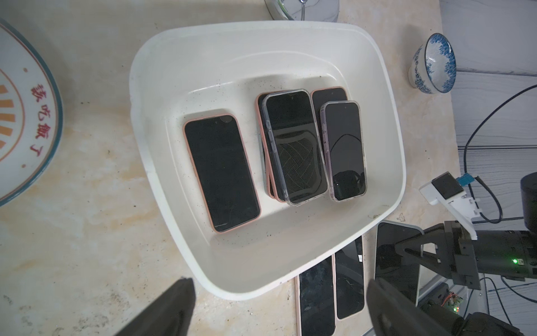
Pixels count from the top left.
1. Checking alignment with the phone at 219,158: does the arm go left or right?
Left, judging by the image.
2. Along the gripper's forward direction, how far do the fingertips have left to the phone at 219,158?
I'd say 177 mm.
